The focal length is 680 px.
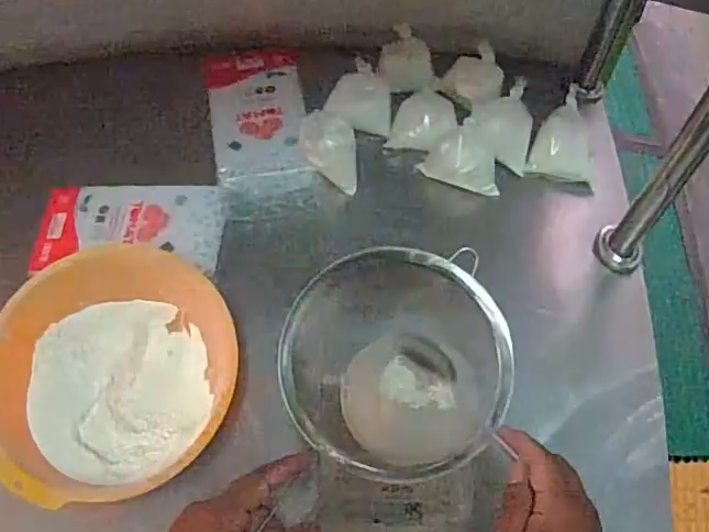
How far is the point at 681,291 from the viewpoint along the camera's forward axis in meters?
1.572

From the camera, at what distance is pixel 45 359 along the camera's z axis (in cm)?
56.6

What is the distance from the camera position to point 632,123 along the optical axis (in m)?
1.835

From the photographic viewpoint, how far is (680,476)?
1339 mm

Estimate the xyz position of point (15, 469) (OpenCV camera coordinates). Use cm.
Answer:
(-26.8, 15.1, 46.7)

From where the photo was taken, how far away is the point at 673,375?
145.8 centimetres

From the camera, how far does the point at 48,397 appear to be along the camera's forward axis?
551 mm

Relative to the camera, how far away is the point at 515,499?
42.1cm

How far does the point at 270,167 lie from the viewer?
72.1 centimetres

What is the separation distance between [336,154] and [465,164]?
0.135 meters

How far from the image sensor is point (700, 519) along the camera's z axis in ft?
4.220

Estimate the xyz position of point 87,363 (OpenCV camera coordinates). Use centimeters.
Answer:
(-24.1, 8.1, 57.4)

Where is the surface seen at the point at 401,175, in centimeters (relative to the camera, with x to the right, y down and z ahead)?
(5.1, -10.0, 73.6)
